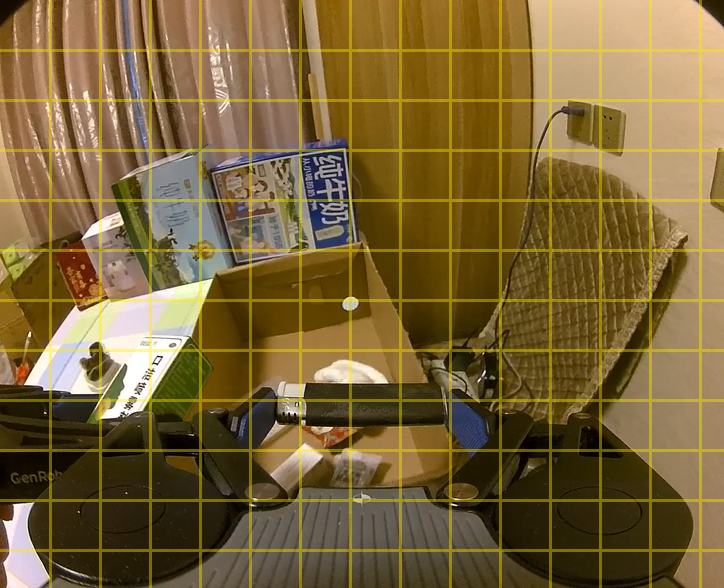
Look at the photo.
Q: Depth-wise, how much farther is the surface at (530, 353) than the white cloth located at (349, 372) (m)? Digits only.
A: 0.386
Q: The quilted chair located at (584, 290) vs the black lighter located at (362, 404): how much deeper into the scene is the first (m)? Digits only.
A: 0.418
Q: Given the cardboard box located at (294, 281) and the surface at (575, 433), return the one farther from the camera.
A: cardboard box located at (294, 281)
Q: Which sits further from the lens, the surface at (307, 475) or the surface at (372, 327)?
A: surface at (372, 327)
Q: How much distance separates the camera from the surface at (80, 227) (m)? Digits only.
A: 1.279
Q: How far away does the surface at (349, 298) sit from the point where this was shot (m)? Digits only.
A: 0.498
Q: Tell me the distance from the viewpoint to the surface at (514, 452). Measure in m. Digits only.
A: 0.071
